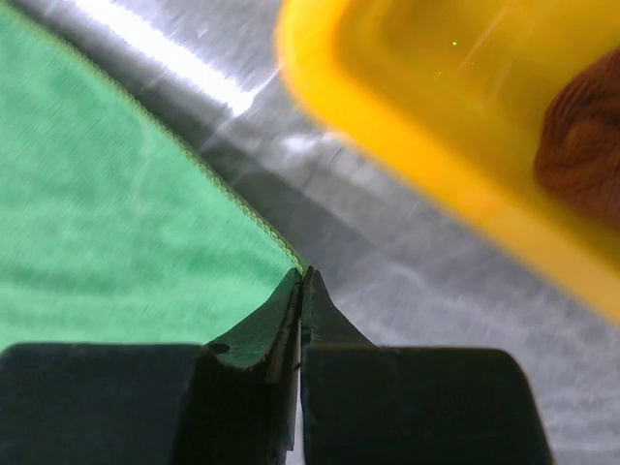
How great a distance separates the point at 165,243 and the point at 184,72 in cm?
8.5

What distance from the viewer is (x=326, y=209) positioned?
0.170 m

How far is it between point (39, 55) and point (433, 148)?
0.555 feet

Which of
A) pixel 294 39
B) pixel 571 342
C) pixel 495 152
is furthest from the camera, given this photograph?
pixel 571 342

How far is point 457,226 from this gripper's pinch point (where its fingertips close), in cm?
6.9

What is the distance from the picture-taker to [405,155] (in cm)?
8.7

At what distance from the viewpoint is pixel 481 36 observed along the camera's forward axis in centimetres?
12.3

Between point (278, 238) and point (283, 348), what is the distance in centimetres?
9.4

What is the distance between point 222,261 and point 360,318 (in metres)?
0.077

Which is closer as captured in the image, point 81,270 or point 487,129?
point 487,129

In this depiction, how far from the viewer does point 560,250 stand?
91 mm

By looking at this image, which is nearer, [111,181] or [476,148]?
[476,148]

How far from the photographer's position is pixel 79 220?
0.195 meters

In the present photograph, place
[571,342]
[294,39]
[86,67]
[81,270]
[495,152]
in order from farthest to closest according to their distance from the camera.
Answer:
[81,270]
[571,342]
[86,67]
[495,152]
[294,39]

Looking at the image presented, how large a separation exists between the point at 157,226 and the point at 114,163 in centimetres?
3.5

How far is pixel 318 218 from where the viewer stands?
0.173 metres

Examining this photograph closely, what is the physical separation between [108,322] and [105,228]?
0.218ft

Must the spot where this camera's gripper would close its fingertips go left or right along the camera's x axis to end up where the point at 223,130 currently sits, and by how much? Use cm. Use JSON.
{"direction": "left", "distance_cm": 3.5}

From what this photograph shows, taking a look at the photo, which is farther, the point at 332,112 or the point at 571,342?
the point at 571,342

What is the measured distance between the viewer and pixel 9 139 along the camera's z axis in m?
0.179

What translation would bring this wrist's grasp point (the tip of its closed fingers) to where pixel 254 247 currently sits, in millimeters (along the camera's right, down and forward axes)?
(-24, -11, 29)

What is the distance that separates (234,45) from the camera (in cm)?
14.2

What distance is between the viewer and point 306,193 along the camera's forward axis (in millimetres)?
168

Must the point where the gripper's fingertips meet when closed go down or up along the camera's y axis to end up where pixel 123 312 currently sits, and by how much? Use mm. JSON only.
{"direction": "down", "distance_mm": 29}

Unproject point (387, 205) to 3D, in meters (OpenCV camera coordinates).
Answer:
(0.030, -0.011, 0.163)

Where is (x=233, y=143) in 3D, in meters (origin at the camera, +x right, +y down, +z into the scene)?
(-0.036, -0.037, 0.163)

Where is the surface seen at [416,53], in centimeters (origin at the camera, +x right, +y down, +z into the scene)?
(3.3, -6.0, 12.8)
